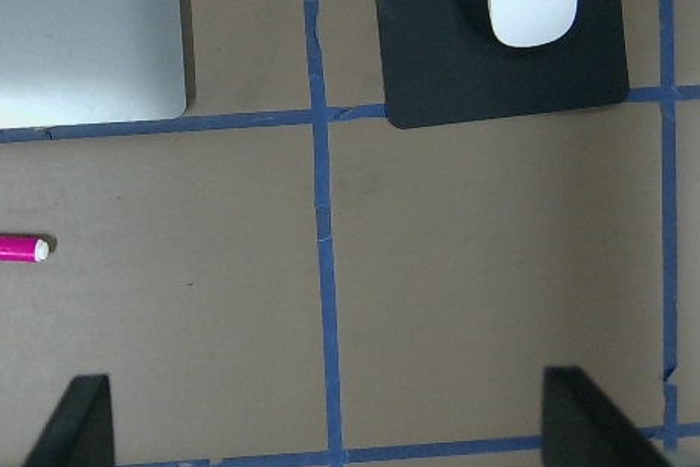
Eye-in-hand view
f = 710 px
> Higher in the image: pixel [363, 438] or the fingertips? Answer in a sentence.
The fingertips are higher in the image.
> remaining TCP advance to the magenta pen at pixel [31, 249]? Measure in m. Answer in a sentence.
Along where the gripper points, the separation between its tips and the magenta pen at pixel [31, 249] is 0.295 m.
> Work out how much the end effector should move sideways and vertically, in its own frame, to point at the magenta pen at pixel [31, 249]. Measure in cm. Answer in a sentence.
The in-plane displacement from the gripper axis to the magenta pen at pixel [31, 249] amounts to 17.0 cm left and 4.9 cm down.
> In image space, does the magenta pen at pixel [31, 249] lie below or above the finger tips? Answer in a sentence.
The magenta pen at pixel [31, 249] appears above the finger tips in the image.
